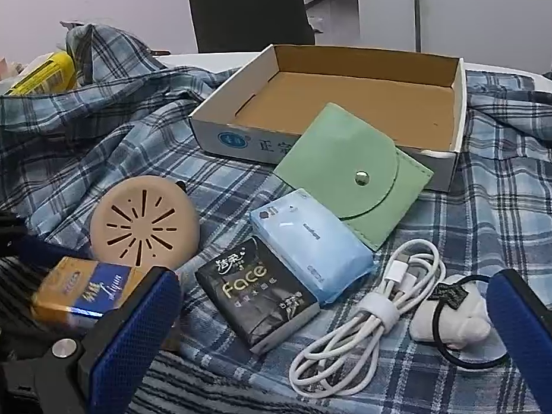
Prompt: Can you estimate how wide the pale blue tissue pack actually is? Use inches.
Response: 1.7 in

Prompt: how far away is the pale blue tissue pack located at 303,233 from the cardboard box located at 413,96
Use inches.
Response: 9.4 in

Prompt: Pick the farther one: the pale blue tissue pack or the green pouch.
Response: The green pouch

Prompt: What depth does the camera see the cardboard box located at 413,96 at? Use inches.
Response: 15.7 in

